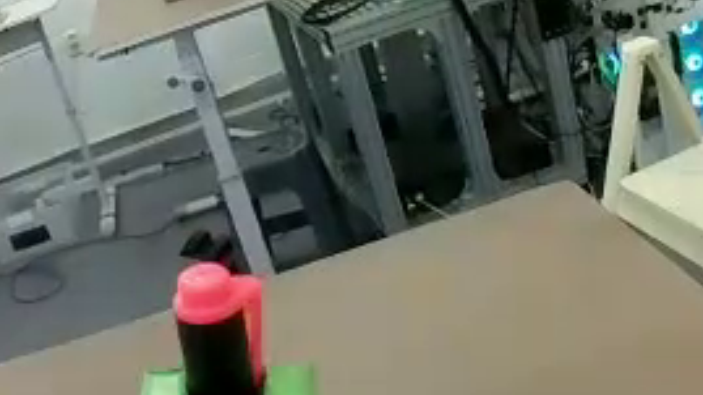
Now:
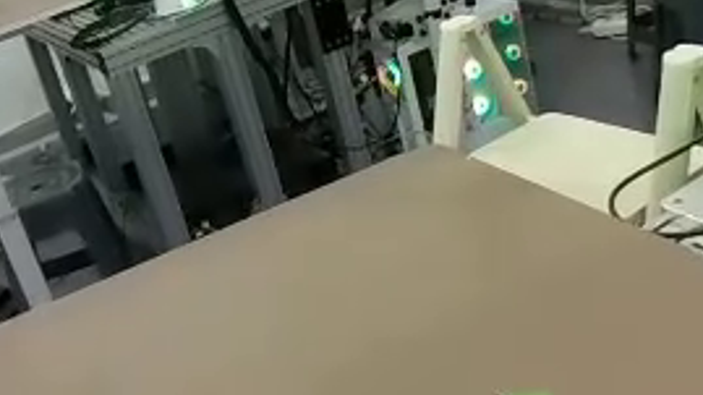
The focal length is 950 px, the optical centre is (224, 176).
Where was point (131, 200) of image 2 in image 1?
[354, 164]
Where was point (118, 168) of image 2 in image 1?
[343, 133]
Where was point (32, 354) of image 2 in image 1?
hidden
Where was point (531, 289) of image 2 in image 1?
[595, 333]
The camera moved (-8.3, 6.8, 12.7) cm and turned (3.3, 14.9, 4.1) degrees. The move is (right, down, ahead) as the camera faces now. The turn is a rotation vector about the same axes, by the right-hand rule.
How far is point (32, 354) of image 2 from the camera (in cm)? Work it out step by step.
In image 1: hidden, so can't triangulate
Depth by eye ≈ 63.6 cm
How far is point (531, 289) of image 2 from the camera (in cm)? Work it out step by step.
In image 1: (595, 333)
Lens distortion: too large to triangulate
Depth by eye ≈ 54.6 cm
